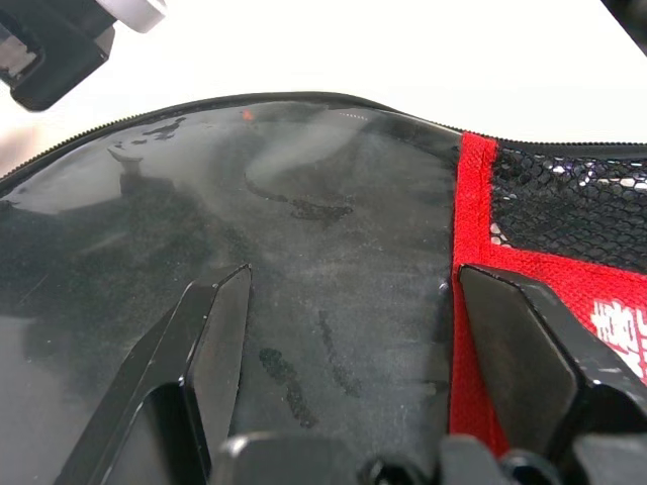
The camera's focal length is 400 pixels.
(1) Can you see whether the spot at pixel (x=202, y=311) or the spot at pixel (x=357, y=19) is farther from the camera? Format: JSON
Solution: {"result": "spot at pixel (x=357, y=19)"}
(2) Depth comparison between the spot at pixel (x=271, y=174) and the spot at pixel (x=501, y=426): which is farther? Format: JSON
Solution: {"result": "spot at pixel (x=271, y=174)"}
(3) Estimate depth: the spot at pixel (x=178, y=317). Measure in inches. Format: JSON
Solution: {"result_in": 2.8}
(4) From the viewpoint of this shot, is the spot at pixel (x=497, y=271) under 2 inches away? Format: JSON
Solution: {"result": false}
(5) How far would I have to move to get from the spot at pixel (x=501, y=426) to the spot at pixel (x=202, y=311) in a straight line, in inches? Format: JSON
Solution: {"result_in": 2.6}
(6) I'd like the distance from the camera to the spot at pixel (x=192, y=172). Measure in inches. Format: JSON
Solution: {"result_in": 5.5}
